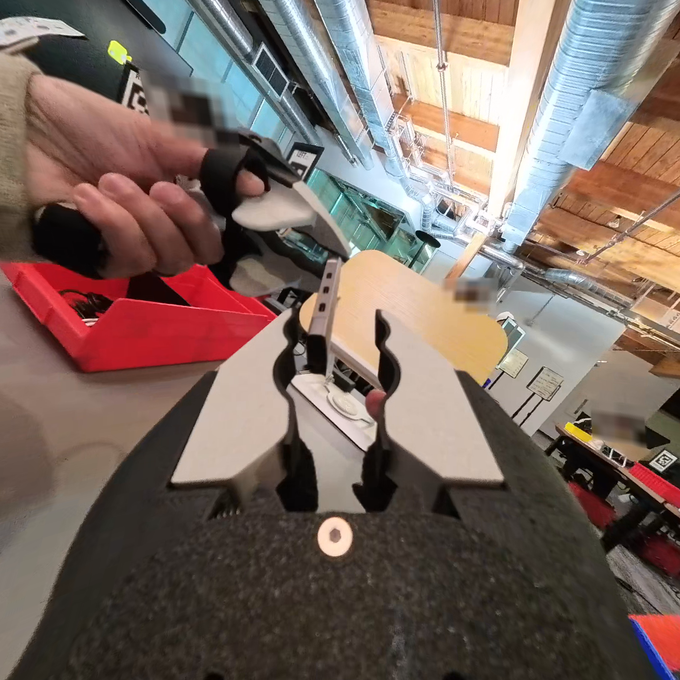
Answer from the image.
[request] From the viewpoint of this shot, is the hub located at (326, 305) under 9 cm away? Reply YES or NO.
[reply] NO.
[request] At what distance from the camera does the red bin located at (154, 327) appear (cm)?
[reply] 33.6 cm.
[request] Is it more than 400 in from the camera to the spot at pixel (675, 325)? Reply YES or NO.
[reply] NO.
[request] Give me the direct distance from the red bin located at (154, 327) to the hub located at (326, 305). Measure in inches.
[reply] 11.4 in.
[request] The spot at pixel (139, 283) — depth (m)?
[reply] 0.469 m.
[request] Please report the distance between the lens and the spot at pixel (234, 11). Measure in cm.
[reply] 372.5 cm.
